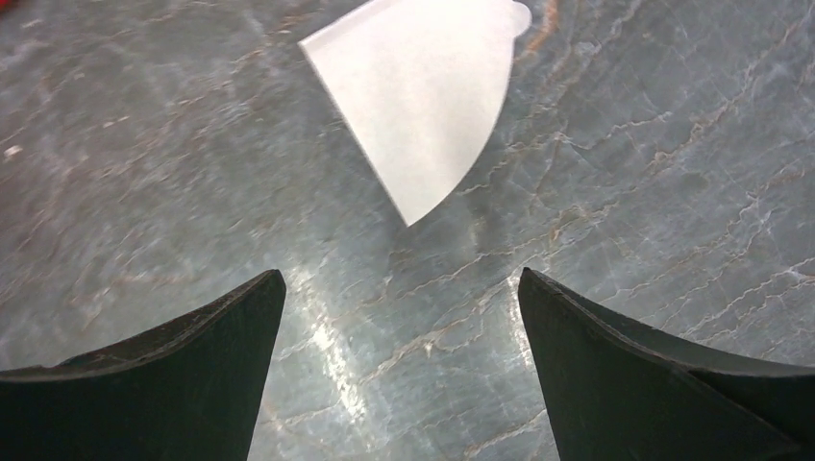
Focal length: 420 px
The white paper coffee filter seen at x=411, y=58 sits 14 centimetres from the gripper's fingertips.
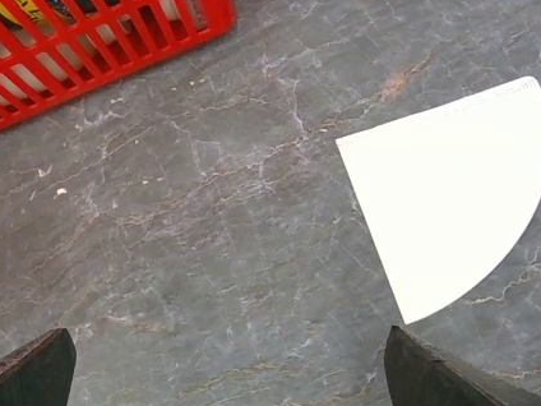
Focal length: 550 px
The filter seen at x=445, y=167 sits 21 centimetres from the gripper's fingertips.
